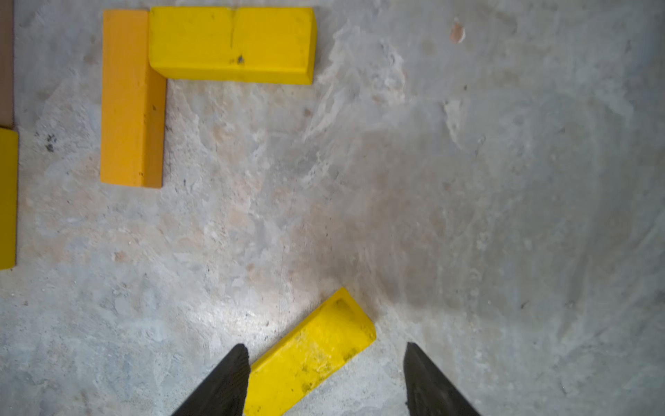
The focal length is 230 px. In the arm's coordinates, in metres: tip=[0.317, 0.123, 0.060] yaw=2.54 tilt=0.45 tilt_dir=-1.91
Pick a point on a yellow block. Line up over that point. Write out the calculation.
Yellow block: pixel (336, 332)
Spot straight below the gripper: (331, 317)
Offset right in the picture ≈ 0.002 m
Offset up in the picture ≈ -0.008 m
Picture right, in the arm's axes = (cos(yaw), sin(yaw)) = (cos(2.54), sin(2.54)) = (-0.824, 0.566)
Picture up, in the arm's axes = (-sin(yaw), cos(yaw)) = (-0.566, -0.824)
Move = offset right * picture right + offset up * picture up = 0.002 * (-0.824, 0.566) + (-0.008) * (-0.566, -0.824) = (0.003, 0.008) m
Target = tip + move = (0.317, 0.123) + (0.003, 0.008) = (0.320, 0.131) m
Distance to move = sqrt(0.003^2 + 0.008^2) = 0.009 m
Lined up before moving (within 0.02 m)? 0.009 < 0.02, so yes
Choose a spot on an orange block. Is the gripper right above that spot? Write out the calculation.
Orange block: pixel (132, 85)
Spot straight below the gripper: (331, 317)
Offset right in the picture ≈ -0.116 m
Offset up in the picture ≈ 0.122 m
Picture right, in the arm's axes = (cos(yaw), sin(yaw)) = (cos(2.54), sin(2.54)) = (-0.824, 0.566)
Picture up, in the arm's axes = (-sin(yaw), cos(yaw)) = (-0.566, -0.824)
Move = offset right * picture right + offset up * picture up = -0.116 * (-0.824, 0.566) + 0.122 * (-0.566, -0.824) = (0.027, -0.166) m
Target = tip + move = (0.317, 0.123) + (0.027, -0.166) = (0.344, -0.043) m
Distance to move = sqrt(0.027^2 + (-0.166)^2) = 0.168 m
Lined up (within 0.02 m)? 0.168 >= 0.02, so no
